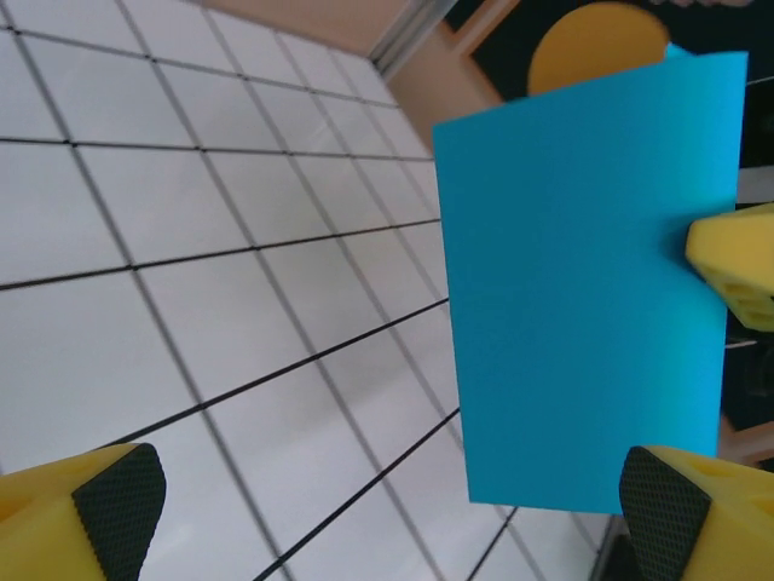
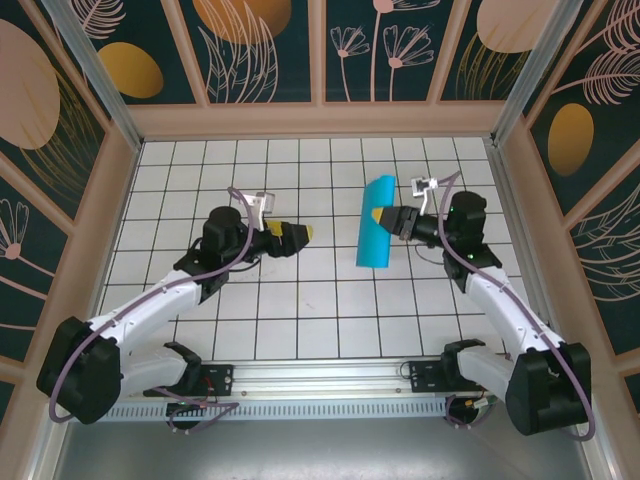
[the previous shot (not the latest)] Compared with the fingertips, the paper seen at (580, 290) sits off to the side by 84 millimetres to the right.
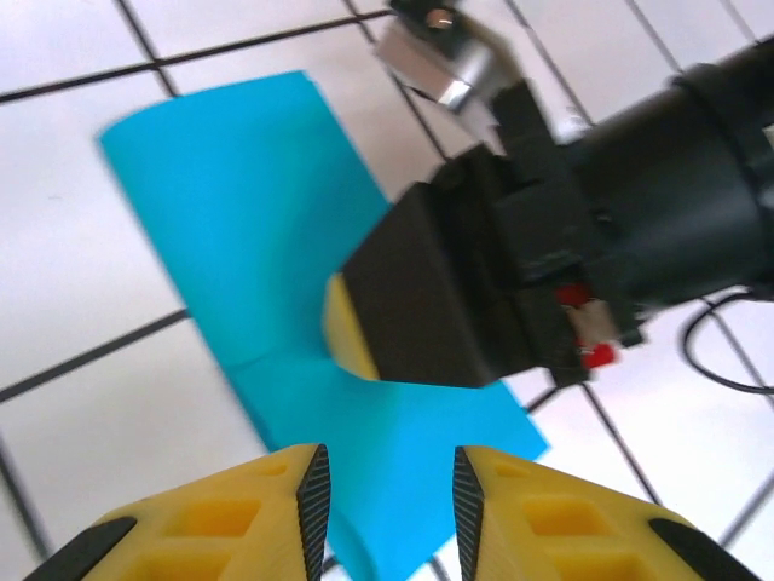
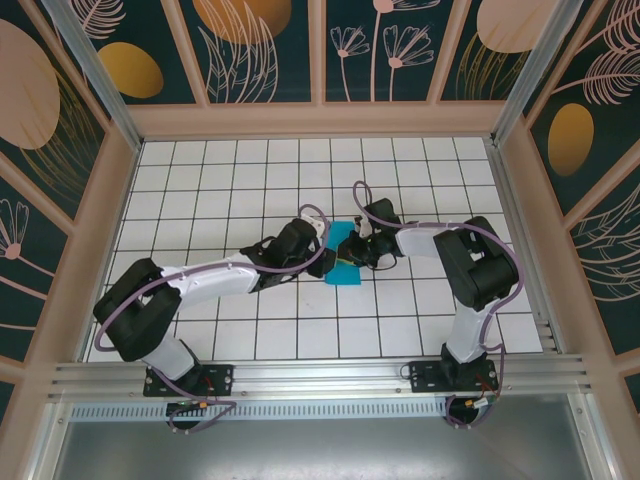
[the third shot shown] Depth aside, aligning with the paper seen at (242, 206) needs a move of 58 millimetres to the left and 20 millimetres up.
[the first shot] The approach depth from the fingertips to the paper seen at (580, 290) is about 120 millimetres.
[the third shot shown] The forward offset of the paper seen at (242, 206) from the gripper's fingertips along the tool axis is 114 millimetres.
